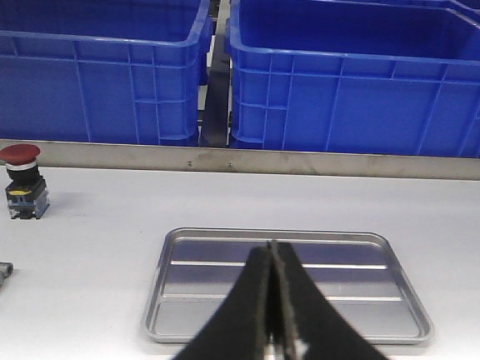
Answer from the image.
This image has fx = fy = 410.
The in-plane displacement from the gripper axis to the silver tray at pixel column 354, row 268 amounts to 3.4 in right and 6.8 in down.
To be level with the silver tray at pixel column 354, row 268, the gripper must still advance 9.9 in.
